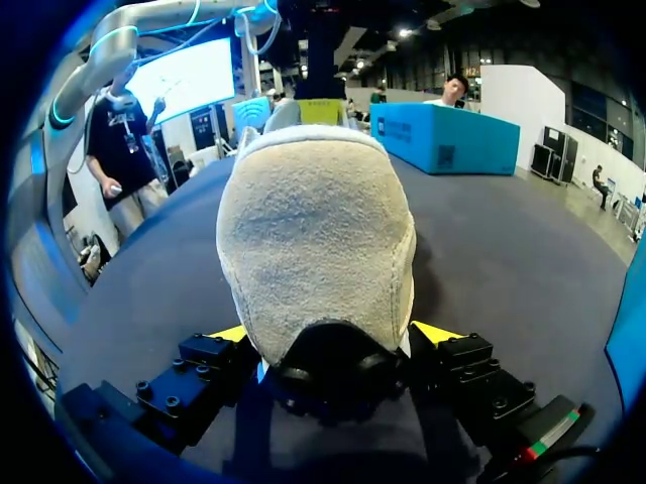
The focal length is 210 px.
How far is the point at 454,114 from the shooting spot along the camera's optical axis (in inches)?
11.61

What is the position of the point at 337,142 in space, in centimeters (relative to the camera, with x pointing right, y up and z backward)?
(0.0, 3.5, -6.4)

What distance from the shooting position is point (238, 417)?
0.079 m

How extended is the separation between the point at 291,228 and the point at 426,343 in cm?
7.6

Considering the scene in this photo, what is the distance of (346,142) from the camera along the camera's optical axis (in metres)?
0.065

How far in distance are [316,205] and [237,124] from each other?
344.3 centimetres

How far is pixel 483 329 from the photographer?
0.383 ft

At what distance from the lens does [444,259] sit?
0.587ft

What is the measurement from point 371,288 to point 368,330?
15 millimetres

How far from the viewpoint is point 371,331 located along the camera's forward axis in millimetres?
71

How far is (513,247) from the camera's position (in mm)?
181

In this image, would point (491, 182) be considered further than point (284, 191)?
Yes

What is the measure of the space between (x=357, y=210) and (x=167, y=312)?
0.198 metres

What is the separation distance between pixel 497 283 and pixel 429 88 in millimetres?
7287

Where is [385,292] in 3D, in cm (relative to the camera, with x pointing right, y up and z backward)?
(1.7, -1.6, -7.1)

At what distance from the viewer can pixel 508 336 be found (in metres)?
0.106

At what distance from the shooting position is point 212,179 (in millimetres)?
497

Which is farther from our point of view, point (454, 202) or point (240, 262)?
point (454, 202)

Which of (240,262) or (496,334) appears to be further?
(496,334)

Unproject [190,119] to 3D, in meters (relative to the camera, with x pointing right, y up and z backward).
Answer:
(-3.261, 2.856, -3.225)

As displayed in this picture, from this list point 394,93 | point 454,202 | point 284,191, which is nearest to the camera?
point 284,191

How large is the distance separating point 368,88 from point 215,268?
7064 mm

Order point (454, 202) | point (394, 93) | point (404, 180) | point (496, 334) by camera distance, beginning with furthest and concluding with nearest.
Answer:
point (394, 93), point (404, 180), point (454, 202), point (496, 334)
